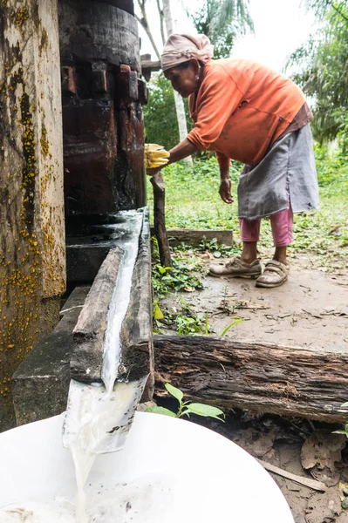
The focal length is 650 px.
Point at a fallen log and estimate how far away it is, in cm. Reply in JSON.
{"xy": [197, 236], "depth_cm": 377.6}
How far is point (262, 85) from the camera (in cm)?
275.7
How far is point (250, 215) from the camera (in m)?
3.004
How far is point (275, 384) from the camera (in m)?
1.708
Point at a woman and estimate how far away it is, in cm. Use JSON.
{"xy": [250, 139], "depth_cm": 283.6}
